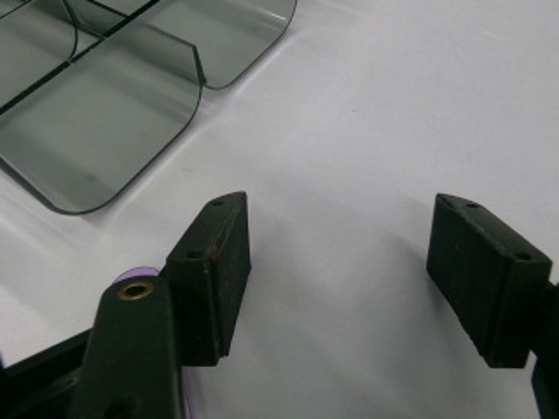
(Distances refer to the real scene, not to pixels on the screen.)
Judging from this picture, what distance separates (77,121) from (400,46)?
126 millimetres

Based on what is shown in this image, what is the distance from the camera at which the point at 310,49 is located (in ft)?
0.503

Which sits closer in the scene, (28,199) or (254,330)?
(254,330)

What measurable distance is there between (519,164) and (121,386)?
0.129 m

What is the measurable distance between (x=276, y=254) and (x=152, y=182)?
1.85 inches

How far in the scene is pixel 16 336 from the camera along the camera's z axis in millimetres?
102

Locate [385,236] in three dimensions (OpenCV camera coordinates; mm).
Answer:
(31, 8, 110)

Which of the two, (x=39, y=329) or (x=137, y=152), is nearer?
(x=39, y=329)

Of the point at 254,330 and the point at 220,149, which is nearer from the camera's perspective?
the point at 254,330

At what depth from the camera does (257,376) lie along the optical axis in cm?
9.3

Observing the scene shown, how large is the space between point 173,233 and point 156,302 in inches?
2.16

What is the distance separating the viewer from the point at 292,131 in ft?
0.433

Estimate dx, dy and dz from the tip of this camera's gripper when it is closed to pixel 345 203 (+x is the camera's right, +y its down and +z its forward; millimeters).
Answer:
(3, -8, 5)

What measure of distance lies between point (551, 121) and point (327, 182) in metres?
0.086

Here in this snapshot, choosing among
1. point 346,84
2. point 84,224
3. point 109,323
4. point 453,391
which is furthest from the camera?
point 346,84

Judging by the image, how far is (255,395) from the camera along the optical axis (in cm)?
9.1

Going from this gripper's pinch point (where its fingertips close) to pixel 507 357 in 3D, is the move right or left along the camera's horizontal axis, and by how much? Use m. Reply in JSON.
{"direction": "right", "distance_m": 0.022}

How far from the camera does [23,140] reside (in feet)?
0.438

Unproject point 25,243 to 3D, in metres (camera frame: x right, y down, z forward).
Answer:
(-0.073, 0.010, 0.115)

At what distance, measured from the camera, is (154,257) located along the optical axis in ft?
0.364

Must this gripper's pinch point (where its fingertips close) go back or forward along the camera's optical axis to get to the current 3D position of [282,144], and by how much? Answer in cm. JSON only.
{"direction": "forward", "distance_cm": 1.8}

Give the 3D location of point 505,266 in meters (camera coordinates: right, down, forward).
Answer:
(0.037, 0.009, 0.059)

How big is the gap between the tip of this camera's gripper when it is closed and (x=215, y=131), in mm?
56

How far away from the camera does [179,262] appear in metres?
0.065

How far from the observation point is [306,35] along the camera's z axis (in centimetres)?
15.8

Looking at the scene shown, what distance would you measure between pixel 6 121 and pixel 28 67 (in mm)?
27

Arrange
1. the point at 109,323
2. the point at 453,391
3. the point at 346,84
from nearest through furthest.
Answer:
the point at 109,323
the point at 453,391
the point at 346,84
